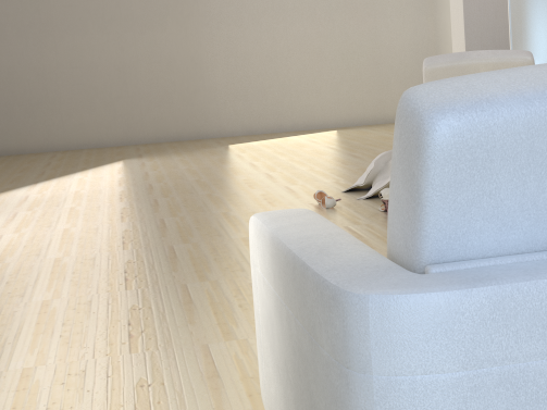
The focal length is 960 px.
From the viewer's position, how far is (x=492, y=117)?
1.31m

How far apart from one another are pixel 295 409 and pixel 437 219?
52 centimetres

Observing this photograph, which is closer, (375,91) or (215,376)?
(215,376)

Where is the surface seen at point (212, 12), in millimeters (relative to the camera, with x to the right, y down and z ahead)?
(-720, -2286, 11423)

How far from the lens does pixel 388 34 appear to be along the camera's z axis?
11.8m

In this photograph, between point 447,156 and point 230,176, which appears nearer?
point 447,156

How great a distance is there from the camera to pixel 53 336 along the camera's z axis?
337 centimetres

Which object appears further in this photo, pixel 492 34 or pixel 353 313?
pixel 492 34

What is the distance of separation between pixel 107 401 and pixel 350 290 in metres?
1.52

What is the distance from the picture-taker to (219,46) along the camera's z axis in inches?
452

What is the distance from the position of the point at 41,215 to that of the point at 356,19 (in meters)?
6.44

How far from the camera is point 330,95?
38.7 ft

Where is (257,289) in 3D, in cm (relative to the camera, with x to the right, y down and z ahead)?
(-3, 18, 206)

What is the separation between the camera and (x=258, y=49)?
11567 mm

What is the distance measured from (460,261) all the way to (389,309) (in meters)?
0.18

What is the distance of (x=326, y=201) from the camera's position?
5.63 m

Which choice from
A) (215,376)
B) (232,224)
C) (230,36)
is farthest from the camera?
(230,36)

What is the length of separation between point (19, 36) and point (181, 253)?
7.25 meters

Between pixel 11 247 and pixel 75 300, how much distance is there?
1455mm

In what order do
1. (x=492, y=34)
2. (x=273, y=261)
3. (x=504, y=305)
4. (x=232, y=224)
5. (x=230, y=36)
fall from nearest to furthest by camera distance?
(x=504, y=305), (x=273, y=261), (x=232, y=224), (x=492, y=34), (x=230, y=36)

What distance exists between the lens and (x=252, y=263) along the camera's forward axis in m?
2.09

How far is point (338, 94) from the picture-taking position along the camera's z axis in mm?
11800

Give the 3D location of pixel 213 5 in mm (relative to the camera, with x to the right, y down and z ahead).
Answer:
(-707, -2362, 11409)
